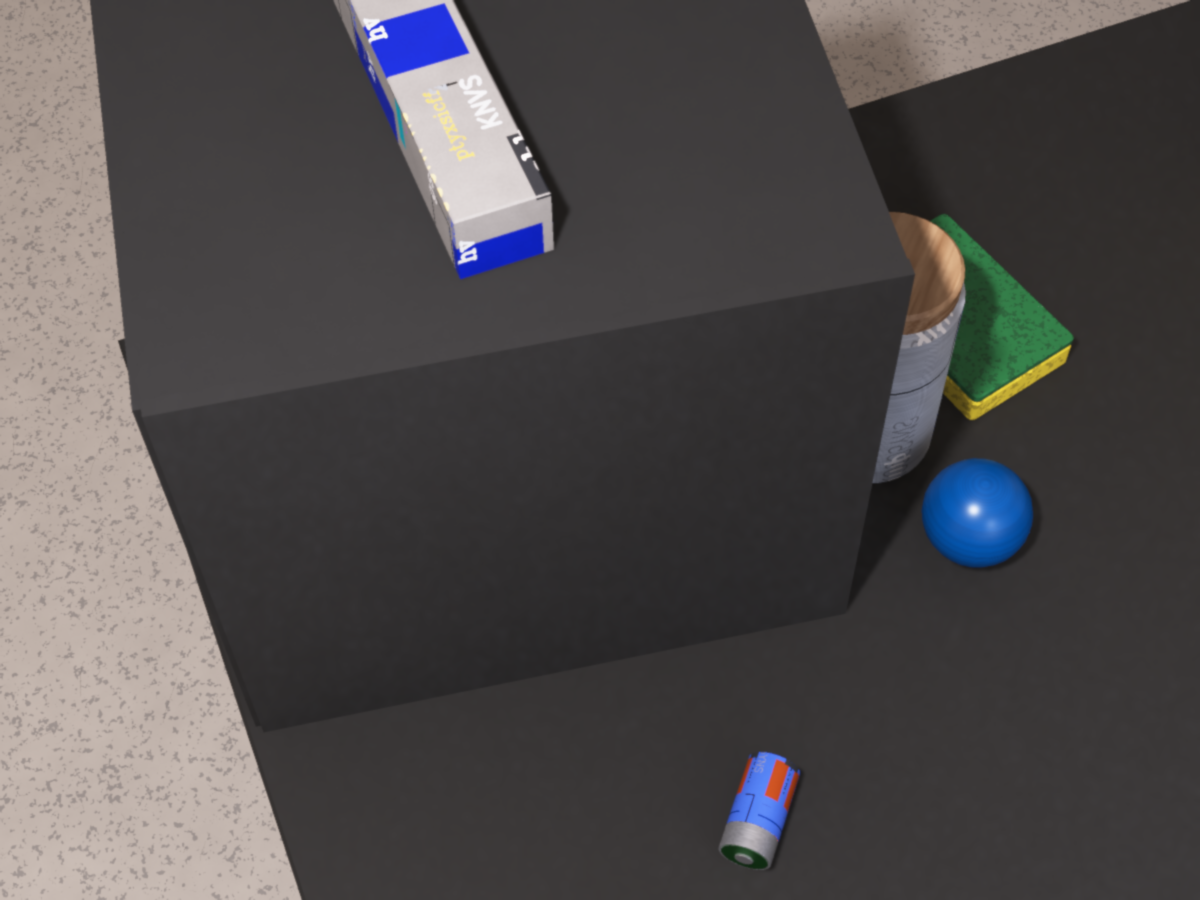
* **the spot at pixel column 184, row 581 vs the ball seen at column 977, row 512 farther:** the spot at pixel column 184, row 581
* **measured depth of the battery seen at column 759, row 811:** 895 mm
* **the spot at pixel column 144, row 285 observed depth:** 746 mm
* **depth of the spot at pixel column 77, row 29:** 2063 mm
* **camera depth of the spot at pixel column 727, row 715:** 951 mm
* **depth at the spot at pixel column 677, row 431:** 801 mm
